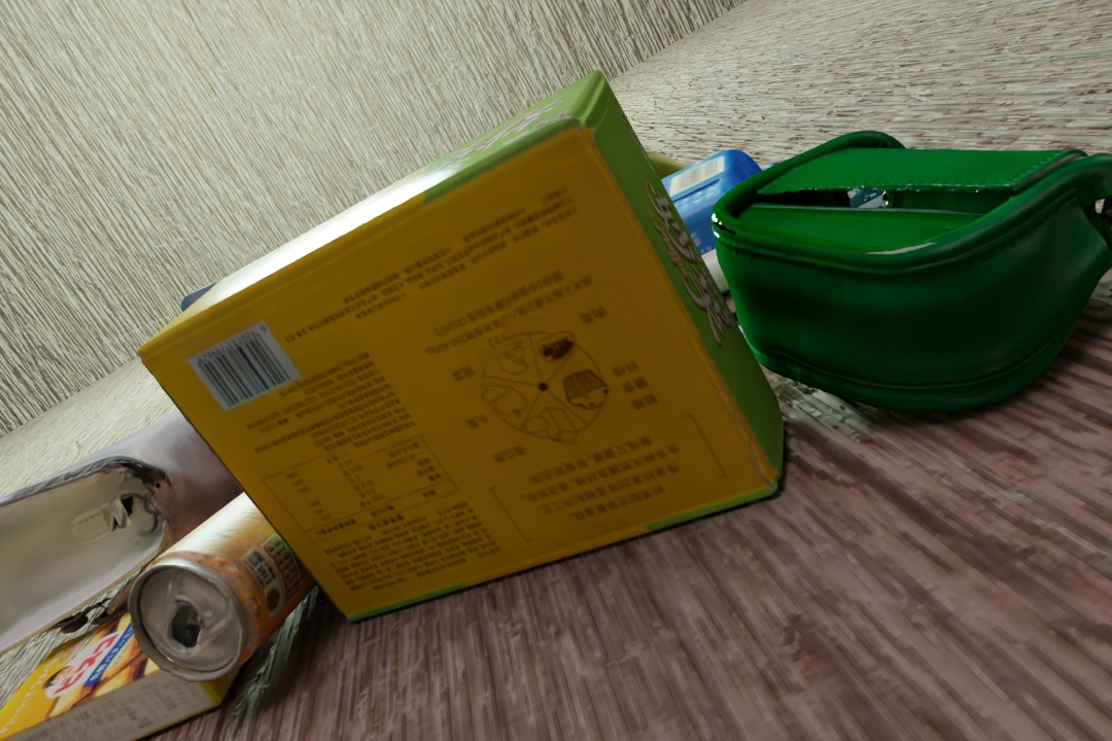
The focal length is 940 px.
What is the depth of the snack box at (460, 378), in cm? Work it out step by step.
Endpoints: (260, 512), (705, 268)
Real size ≈ 20.6 cm
Size in pixels = sqrt((705 - 260)^2 + (512 - 268)^2) = 508 px
Depth = focal length * real size / size in pixels = 940 * 20.6 / 508 = 38.1 cm
